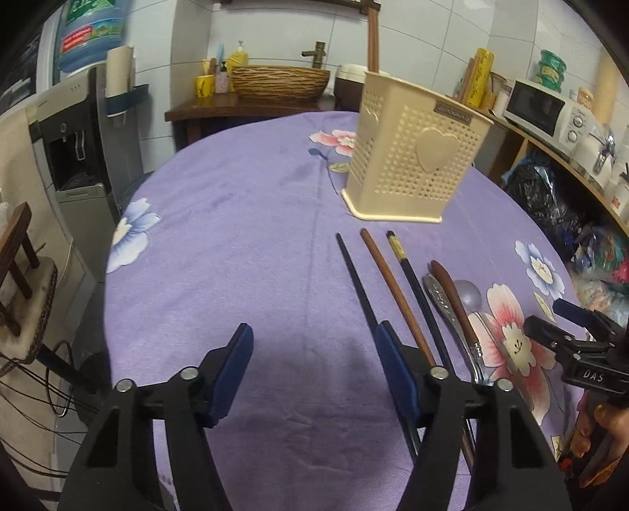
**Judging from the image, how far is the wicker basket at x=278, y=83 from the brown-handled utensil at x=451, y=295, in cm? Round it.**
79

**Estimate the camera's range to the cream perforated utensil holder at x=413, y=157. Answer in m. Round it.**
0.21

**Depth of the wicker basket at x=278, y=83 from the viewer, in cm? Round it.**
62

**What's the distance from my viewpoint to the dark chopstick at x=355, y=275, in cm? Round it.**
20

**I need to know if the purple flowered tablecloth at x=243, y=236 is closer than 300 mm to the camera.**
Yes.

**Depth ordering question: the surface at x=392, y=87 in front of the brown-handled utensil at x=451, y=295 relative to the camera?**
Yes.

